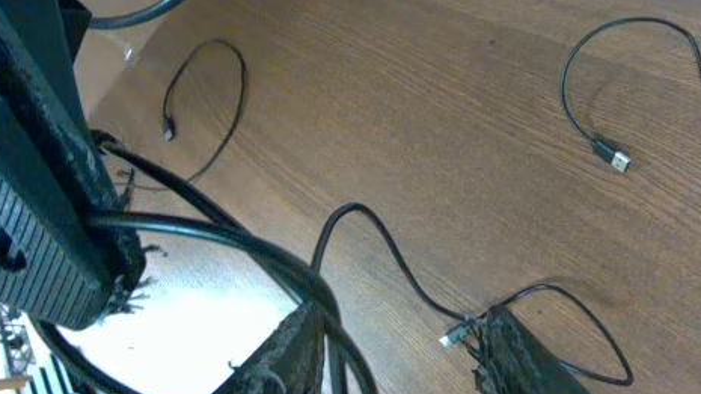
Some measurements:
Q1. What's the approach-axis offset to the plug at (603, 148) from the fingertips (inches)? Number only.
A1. 11.3

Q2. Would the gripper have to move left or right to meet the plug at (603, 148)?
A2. right

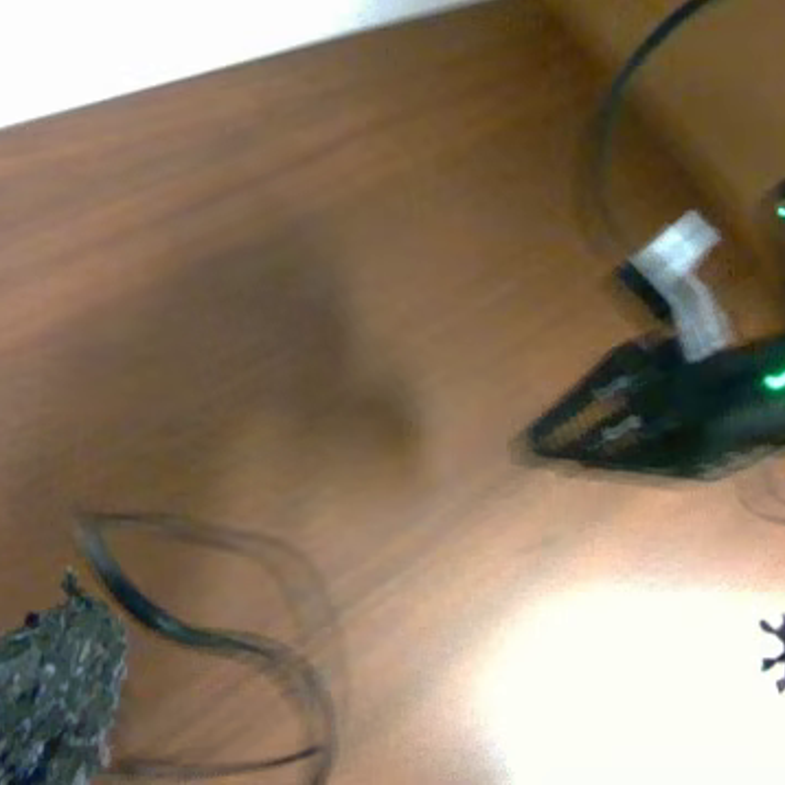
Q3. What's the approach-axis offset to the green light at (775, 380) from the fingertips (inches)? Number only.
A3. 9.0

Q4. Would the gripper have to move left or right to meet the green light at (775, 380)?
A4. right

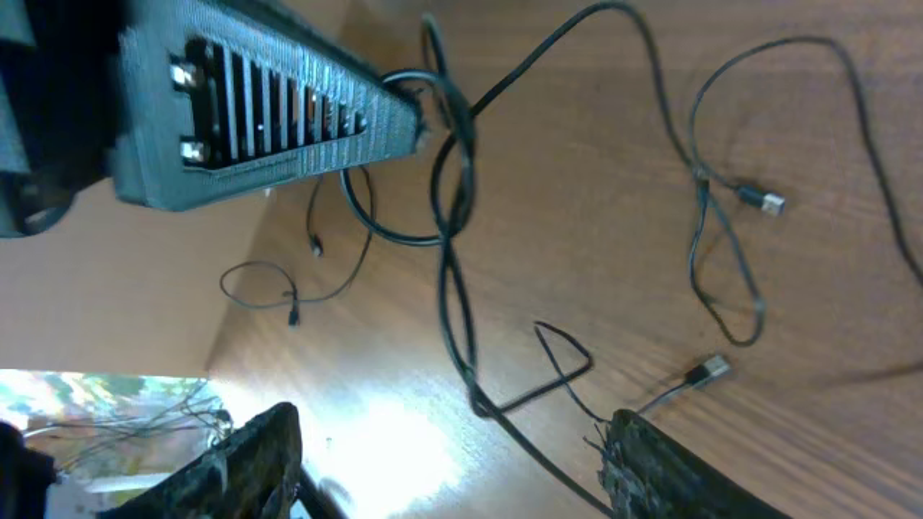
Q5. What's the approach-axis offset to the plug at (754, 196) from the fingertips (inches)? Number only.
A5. 10.3

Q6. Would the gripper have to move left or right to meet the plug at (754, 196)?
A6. right

